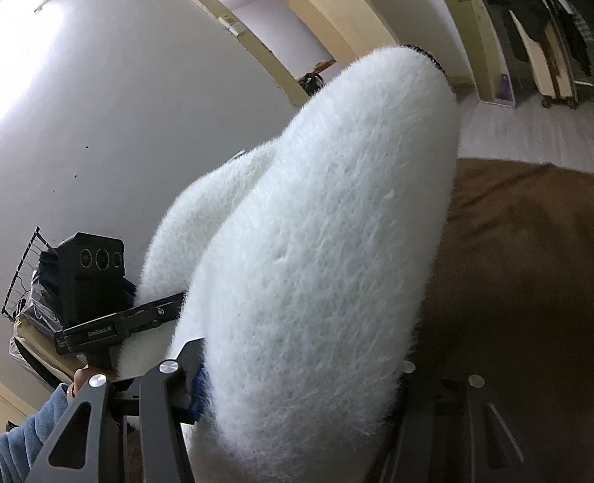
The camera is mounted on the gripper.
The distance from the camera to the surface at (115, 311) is 186 millimetres.
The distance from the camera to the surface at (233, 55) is 1258 millimetres.
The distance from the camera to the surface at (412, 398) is 66 millimetres.
